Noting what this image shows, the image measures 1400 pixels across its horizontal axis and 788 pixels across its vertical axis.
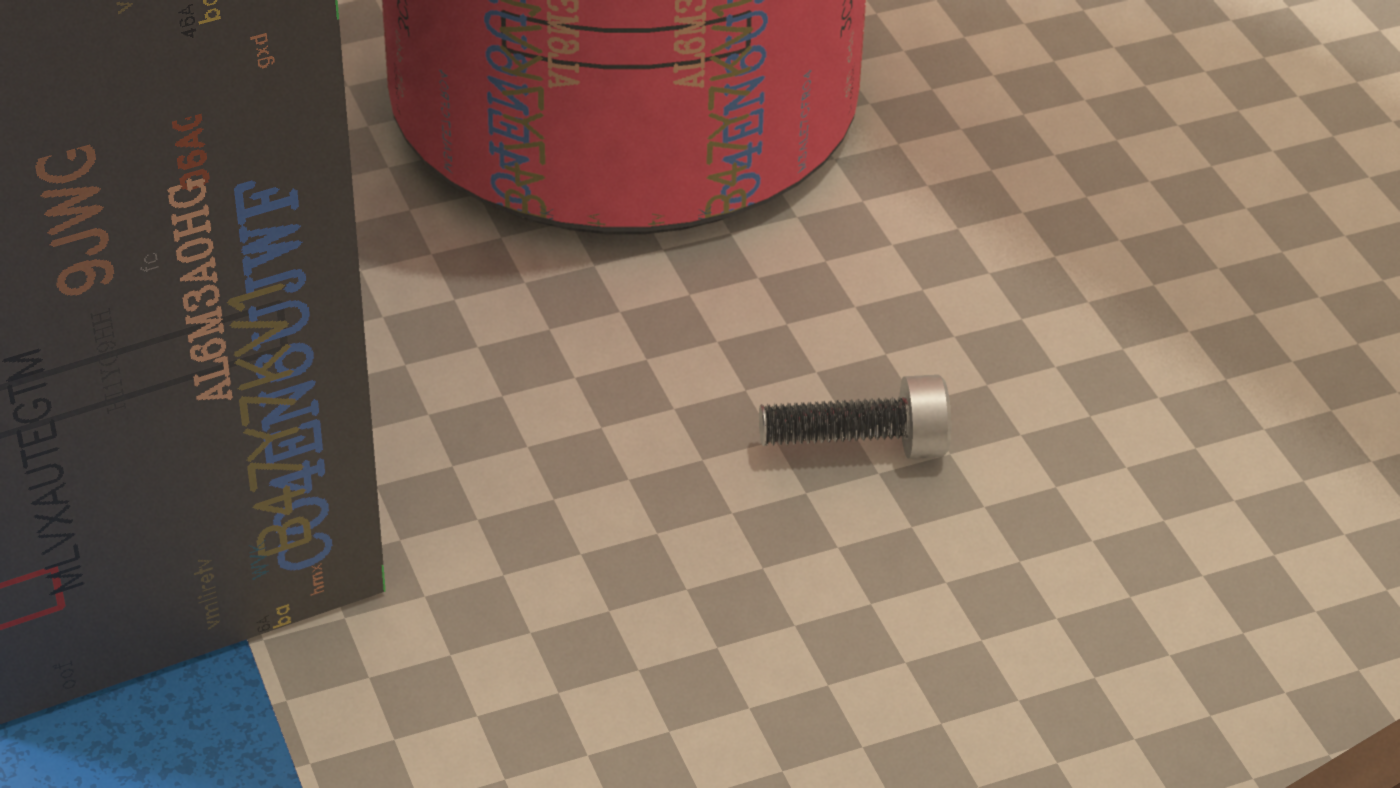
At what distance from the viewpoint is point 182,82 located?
30.7 centimetres

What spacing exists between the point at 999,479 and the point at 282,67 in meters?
0.128

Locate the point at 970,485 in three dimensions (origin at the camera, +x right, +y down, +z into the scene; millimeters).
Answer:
(37, 13, 393)

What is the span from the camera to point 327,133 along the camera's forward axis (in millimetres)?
321

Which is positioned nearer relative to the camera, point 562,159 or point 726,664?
point 726,664

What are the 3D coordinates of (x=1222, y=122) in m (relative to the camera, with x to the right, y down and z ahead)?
(0.083, -0.043, 0.453)

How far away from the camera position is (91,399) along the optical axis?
1.084 ft

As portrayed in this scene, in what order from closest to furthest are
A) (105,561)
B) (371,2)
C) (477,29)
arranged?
(105,561), (477,29), (371,2)

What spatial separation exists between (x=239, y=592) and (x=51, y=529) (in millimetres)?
30

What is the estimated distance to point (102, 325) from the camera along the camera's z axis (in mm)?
324

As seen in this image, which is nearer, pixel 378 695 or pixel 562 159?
pixel 378 695

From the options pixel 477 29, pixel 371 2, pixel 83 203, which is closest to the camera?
pixel 83 203

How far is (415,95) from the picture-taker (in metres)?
0.427

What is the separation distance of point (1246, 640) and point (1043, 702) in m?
0.030

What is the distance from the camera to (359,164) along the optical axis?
1.446 feet

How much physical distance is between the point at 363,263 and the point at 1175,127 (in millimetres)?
130

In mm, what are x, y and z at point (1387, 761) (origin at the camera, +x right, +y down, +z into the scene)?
(77, 41, 319)

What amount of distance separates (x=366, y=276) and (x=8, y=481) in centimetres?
9.9

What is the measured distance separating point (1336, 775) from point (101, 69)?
15.5 cm

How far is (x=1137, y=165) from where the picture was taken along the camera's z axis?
1.458 ft

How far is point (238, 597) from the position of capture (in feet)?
1.191

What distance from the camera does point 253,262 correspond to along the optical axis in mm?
328

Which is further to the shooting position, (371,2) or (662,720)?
(371,2)
